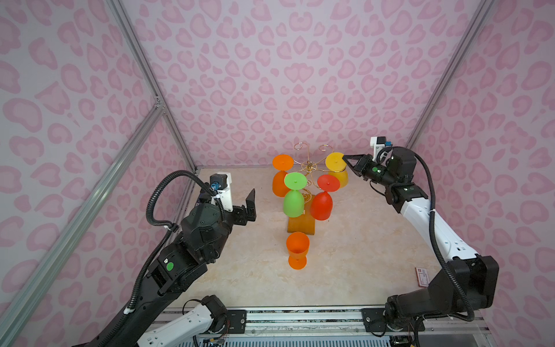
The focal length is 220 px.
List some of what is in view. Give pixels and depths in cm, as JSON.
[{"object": "wooden rack base", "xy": [304, 223], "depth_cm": 98.3}]
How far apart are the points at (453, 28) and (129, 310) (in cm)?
123.1
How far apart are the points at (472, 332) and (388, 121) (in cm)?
87.7
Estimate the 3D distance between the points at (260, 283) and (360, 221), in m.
0.527
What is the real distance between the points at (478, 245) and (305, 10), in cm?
102.4
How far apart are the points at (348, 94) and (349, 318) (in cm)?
89.5
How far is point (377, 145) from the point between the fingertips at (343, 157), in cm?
11.8
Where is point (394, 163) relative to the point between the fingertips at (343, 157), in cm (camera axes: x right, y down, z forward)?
9.8, 3.7, -16.0
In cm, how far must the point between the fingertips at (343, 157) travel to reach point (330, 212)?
20.7
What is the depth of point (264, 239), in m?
0.951
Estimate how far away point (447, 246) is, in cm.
45.4
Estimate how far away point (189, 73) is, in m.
0.873
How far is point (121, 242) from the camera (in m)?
0.746
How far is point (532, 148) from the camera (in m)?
0.607
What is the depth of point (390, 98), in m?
0.965
